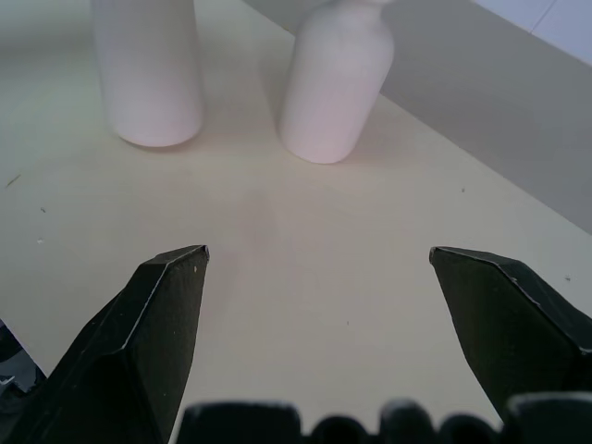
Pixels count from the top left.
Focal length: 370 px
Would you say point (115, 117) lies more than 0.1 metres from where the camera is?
yes
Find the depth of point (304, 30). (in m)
0.266 metres
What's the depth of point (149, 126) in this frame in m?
0.281 metres
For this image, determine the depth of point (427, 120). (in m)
0.440 metres
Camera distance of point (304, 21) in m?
0.269 metres
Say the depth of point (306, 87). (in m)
0.280 metres
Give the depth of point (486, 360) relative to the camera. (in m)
0.077 metres
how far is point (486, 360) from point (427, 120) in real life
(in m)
0.413 metres
